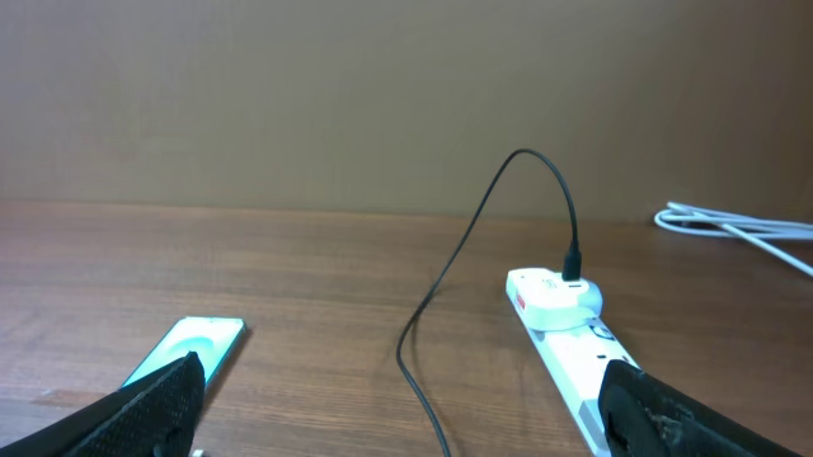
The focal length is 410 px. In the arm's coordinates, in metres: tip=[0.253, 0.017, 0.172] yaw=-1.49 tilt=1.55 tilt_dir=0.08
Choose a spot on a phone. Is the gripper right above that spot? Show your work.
Phone: pixel (207, 335)
Going straight down, the gripper lands: below the picture
Offset right in the picture ≈ -0.178 m
Offset up in the picture ≈ 0.224 m
Picture right, in the arm's axes = (cos(yaw), sin(yaw)) = (cos(-1.49), sin(-1.49)) = (0.081, -0.997)
Picture up, in the arm's axes = (-sin(yaw), cos(yaw)) = (0.997, 0.081)
Move = offset right * picture right + offset up * picture up = -0.178 * (0.081, -0.997) + 0.224 * (0.997, 0.081) = (0.209, 0.196) m
New position = tip + move = (0.253, 0.017) + (0.209, 0.196) = (0.462, 0.213) m
Length of the move = sqrt(0.209^2 + 0.196^2) = 0.287 m
Lined up (within 0.02 m)? 0.287 >= 0.02, so no
